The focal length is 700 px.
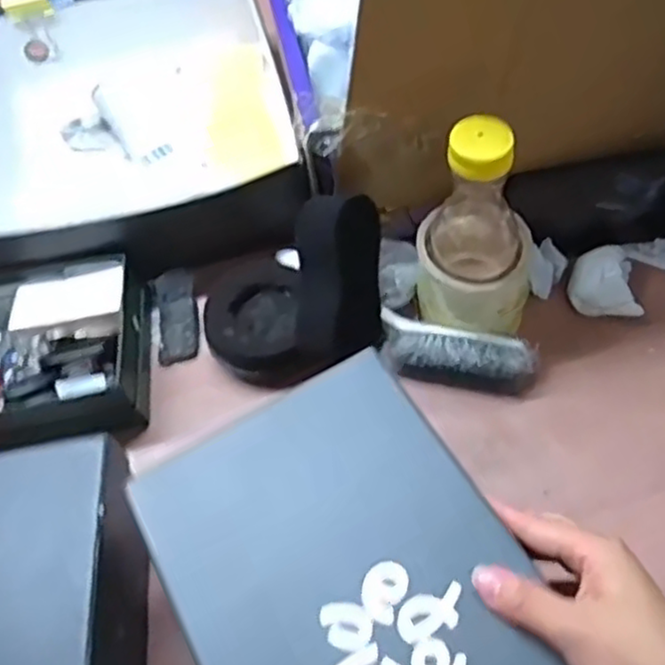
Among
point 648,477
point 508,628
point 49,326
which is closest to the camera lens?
point 508,628

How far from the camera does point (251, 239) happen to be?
638 mm

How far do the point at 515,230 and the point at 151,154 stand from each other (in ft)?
1.214

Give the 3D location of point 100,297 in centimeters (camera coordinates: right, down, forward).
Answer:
(-17.3, -3.0, 57.4)

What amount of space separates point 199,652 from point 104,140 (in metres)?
0.512

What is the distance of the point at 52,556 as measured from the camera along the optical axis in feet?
1.375

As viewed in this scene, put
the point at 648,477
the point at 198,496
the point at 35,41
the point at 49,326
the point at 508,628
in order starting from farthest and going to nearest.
1. the point at 35,41
2. the point at 49,326
3. the point at 648,477
4. the point at 198,496
5. the point at 508,628

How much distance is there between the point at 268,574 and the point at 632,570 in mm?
179

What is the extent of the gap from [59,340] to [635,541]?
43.2cm

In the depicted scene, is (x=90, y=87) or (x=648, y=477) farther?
(x=90, y=87)

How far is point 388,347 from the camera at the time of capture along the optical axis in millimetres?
553

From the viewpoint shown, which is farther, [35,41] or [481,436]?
[35,41]

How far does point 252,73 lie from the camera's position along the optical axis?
0.731 meters

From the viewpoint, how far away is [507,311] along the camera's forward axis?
513 millimetres

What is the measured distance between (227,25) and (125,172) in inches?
8.45

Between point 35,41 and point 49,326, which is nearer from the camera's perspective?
point 49,326

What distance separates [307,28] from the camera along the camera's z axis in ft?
1.792

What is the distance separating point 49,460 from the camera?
1.472ft

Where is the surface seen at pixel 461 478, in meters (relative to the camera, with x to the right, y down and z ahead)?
(0.074, 0.080, 0.393)

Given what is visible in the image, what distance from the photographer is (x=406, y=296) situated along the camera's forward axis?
54.9cm

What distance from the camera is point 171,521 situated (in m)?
0.387

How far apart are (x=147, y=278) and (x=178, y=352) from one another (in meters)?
0.071

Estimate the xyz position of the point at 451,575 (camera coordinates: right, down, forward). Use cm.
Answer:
(6.2, 12.1, 36.5)
